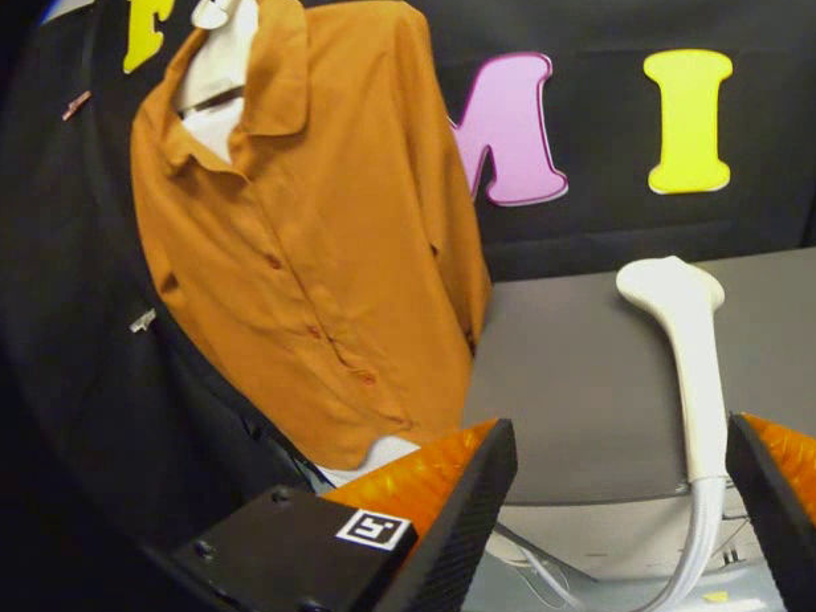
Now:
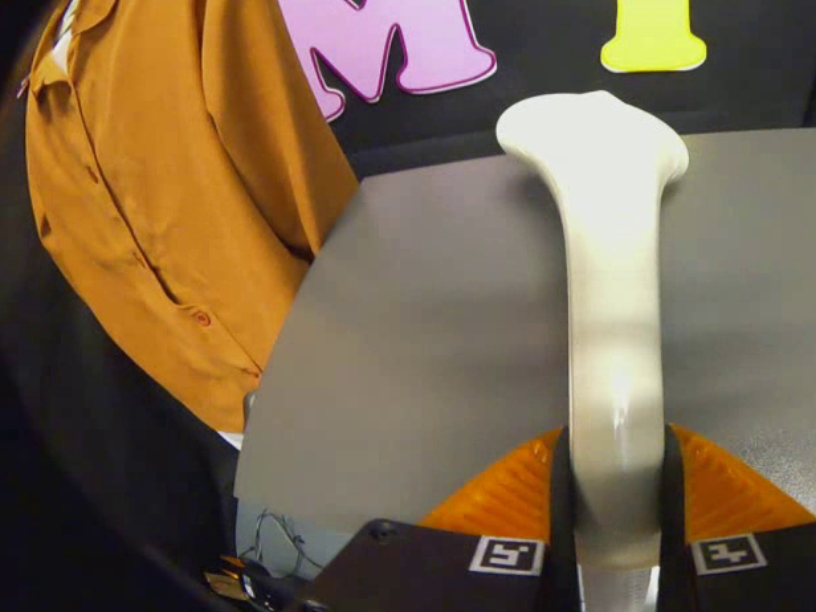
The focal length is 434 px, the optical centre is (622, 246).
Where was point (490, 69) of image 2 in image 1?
[563, 189]
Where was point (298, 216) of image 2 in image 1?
[472, 316]
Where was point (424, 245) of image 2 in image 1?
[569, 337]
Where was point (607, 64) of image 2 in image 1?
[654, 187]
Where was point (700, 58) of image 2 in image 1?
[725, 180]
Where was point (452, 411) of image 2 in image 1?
[616, 430]
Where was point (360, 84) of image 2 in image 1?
hidden
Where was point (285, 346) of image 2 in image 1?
[478, 401]
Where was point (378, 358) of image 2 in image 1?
[558, 405]
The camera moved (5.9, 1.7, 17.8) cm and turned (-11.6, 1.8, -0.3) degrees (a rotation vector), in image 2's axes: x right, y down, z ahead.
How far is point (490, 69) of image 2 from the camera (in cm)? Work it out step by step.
Same point in image 1: (563, 189)
Lens distortion: too large to triangulate
Estimated depth ≈ 56.8 cm
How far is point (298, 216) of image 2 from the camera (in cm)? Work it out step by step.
Same point in image 1: (472, 316)
Lens distortion: too large to triangulate
Estimated depth ≈ 25.0 cm
